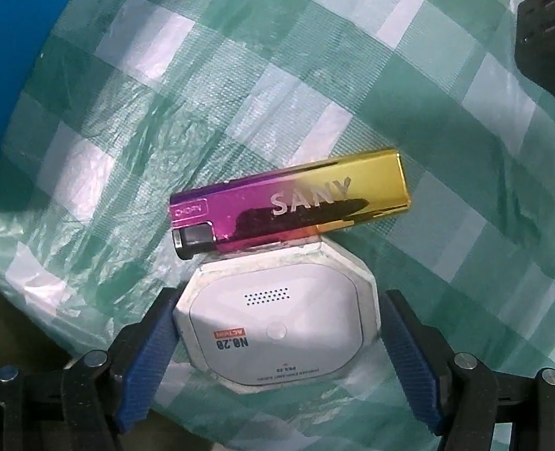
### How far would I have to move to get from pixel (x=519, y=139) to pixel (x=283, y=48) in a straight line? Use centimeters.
9.7

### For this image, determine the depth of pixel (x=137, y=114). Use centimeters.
10.4

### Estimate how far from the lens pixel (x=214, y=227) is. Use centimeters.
10.7

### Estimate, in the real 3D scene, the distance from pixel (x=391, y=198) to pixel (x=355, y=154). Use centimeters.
1.9

